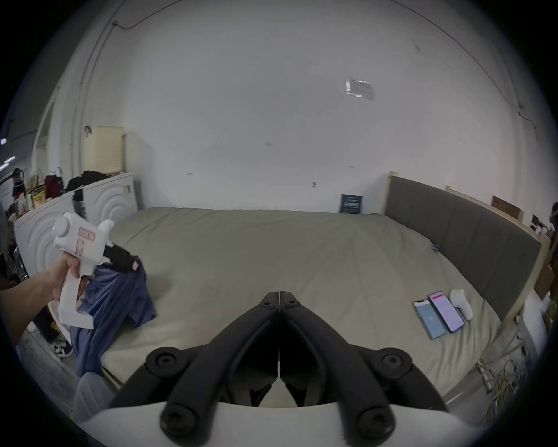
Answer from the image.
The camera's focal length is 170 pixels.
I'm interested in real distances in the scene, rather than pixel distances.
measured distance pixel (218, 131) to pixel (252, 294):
1148 mm
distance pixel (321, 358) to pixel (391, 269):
618 mm
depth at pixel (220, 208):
1268 mm
